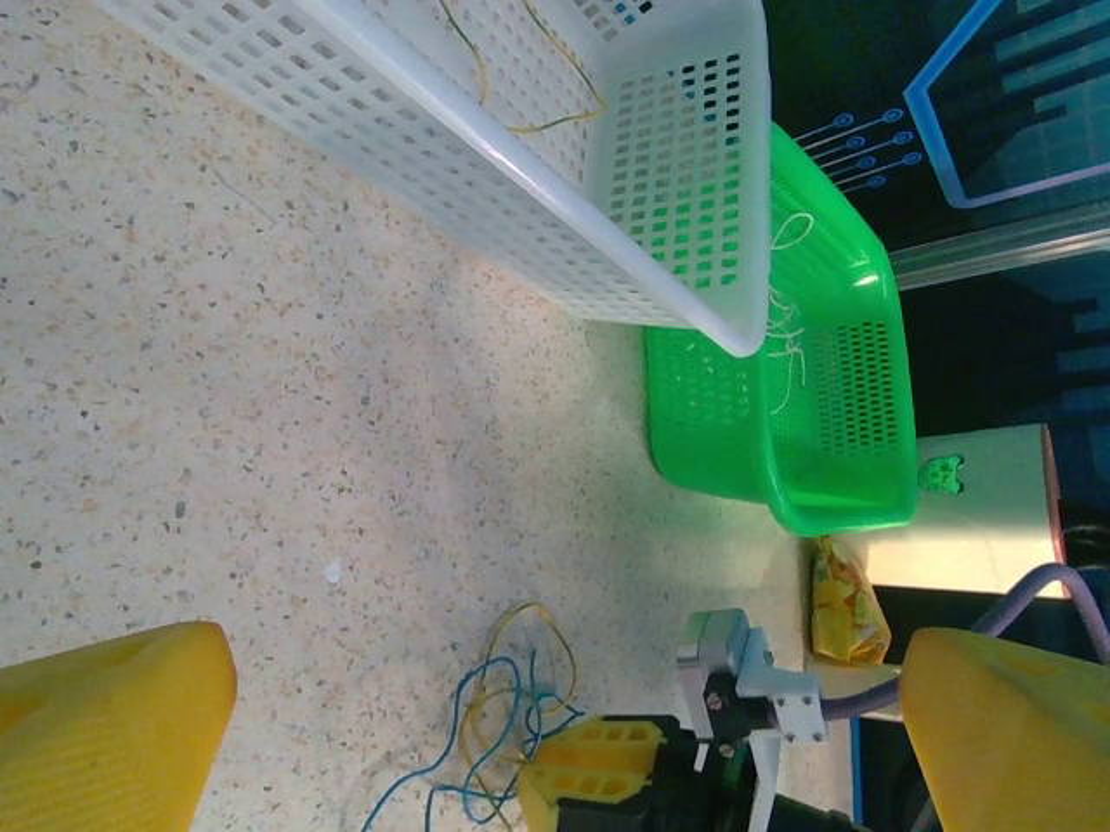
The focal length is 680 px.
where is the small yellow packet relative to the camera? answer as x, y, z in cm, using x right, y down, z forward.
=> (26.3, 18.7, 59.7)
